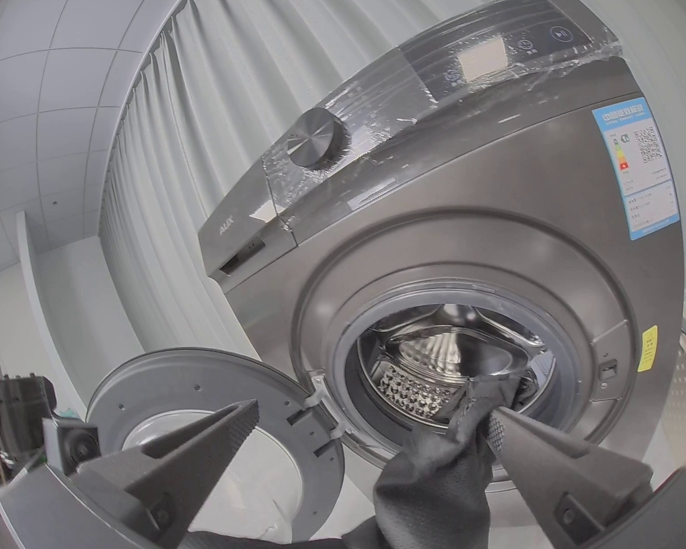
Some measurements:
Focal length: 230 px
Estimate depth: the spot at (445, 134). Tell me briefly.
Looks like 0.157 m.

Depth of the spot at (425, 334) from the viewer? Tell me briefly.
Roughly 0.552 m.

So how far away from us is the spot at (157, 374) in this picture? Tell me briefly.
0.250 m or so.

camera to the spot at (191, 191) distance pls
Tell me briefly.
It's roughly 1.125 m from the lens.

Guess how far the spot at (427, 282) is from the lens. Tell me briefly.
Roughly 0.213 m from the viewpoint.

So how much further back is the spot at (387, 362) than the spot at (261, 188), then? Tell me briefly.
Depth difference is 0.346 m.

